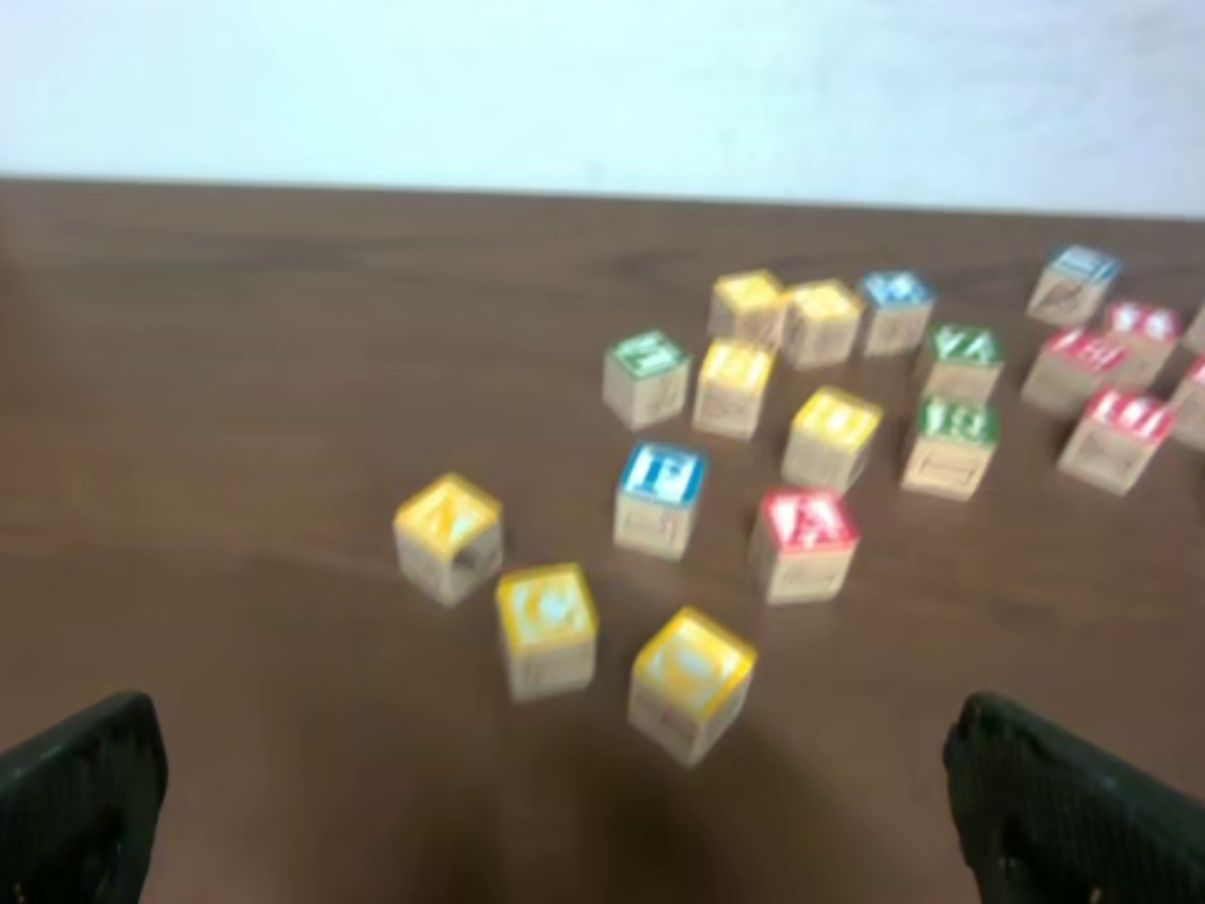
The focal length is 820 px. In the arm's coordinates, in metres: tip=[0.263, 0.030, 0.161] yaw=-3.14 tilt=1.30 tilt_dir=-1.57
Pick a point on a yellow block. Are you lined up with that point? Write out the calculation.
Yellow block: pixel (696, 661)
Where the gripper would land, going straight down: below the image
Offset right in the image: about 0.049 m
Offset up in the image: about 0.104 m
Image right, in the arm's axes = (cos(yaw), sin(yaw)) = (cos(-3.14), sin(-3.14)) = (-1.000, -0.002)
Image up, in the arm's axes = (-sin(yaw), cos(yaw)) = (0.002, -1.000)
Move = offset right * image right + offset up * image up = 0.049 * (-1.000, -0.002) + 0.104 * (0.002, -1.000) = (-0.049, -0.104) m
New position = tip + move = (0.263, 0.030) + (-0.049, -0.104) = (0.214, -0.074) m
Length of the move = sqrt((-0.049)^2 + (-0.104)^2) = 0.115 m
Lined up (within 0.02 m)? 0.115 >= 0.02, so no
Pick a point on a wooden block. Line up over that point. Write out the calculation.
Wooden block: pixel (546, 598)
Where the gripper would land, going straight down: below the image
Offset right in the image: about 0.000 m
Offset up in the image: about 0.129 m
Image right, in the arm's axes = (cos(yaw), sin(yaw)) = (cos(-3.14), sin(-3.14)) = (-1.000, -0.002)
Image up, in the arm's axes = (-sin(yaw), cos(yaw)) = (0.002, -1.000)
Move = offset right * image right + offset up * image up = 0.000 * (-1.000, -0.002) + 0.129 * (0.002, -1.000) = (0.000, -0.129) m
New position = tip + move = (0.263, 0.030) + (0.000, -0.129) = (0.263, -0.099) m
Length of the move = sqrt(0.000^2 + (-0.129)^2) = 0.129 m
Already lined up (within 0.02 m)? 0.129 >= 0.02, so no
